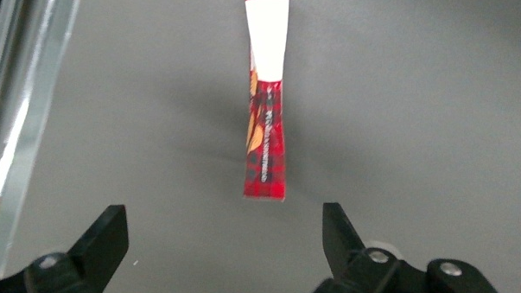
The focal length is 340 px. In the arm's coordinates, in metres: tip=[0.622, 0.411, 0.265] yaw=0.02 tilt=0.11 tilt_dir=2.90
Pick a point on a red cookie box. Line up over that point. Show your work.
Red cookie box: at (263, 96)
Going straight down, the gripper lands at: (252, 127)
Offset right in the picture ≈ 0.012 m
Offset up in the picture ≈ 0.034 m
Picture right, in the arm's axes = (cos(yaw), sin(yaw)) = (cos(0.02), sin(0.02)) = (1.000, 0.020)
Picture up, in the arm's axes = (-sin(yaw), cos(yaw)) = (-0.020, 1.000)
Move = offset right · picture right + offset up · picture up = 0.012 · (1.000, 0.020) + 0.034 · (-0.020, 1.000) = (0.011, 0.034) m
Goal = tip + move = (0.622, 0.411) + (0.011, 0.034) = (0.633, 0.445) m
Distance to move = √(0.011² + 0.034²) = 0.036 m
Lined up to begin with (within 0.02 m)? 0.036 ≥ 0.02, so no
